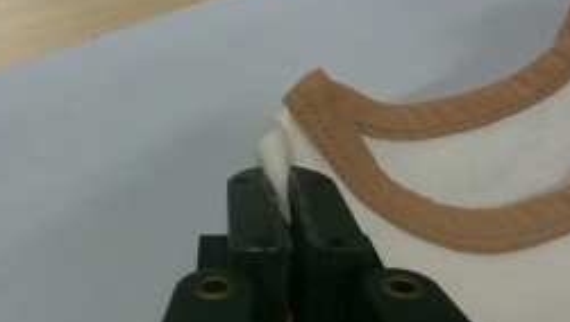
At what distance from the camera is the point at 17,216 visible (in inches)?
5.97

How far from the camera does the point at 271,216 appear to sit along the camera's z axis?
8.8 cm

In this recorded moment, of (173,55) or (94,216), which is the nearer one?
(94,216)

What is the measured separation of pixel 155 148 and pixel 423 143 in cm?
9.0

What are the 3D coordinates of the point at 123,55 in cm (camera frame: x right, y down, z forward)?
(-6.4, -4.2, 19.2)

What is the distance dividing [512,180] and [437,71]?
6.6 cm

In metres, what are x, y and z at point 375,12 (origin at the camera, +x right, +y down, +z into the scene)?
(0.039, -0.065, 0.224)

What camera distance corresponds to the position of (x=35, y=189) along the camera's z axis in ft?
0.52

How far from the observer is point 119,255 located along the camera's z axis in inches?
5.92

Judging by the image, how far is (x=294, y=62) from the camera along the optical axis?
20.2 cm

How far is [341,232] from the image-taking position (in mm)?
81

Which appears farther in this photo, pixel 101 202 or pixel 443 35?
pixel 443 35

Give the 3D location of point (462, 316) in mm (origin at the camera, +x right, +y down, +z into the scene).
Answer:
(22, 20, 64)

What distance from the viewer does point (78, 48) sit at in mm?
191

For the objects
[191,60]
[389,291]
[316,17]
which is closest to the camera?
[389,291]

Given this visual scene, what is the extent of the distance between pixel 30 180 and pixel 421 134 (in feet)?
0.42

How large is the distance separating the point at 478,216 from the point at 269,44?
10.8 cm

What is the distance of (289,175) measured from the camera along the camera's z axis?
0.10 meters

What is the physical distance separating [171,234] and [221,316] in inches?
3.83

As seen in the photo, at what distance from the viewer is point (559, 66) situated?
18.0 cm

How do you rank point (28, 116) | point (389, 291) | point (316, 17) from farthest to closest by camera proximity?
point (316, 17) > point (28, 116) > point (389, 291)

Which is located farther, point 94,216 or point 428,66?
point 428,66

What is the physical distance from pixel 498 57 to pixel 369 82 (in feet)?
0.20
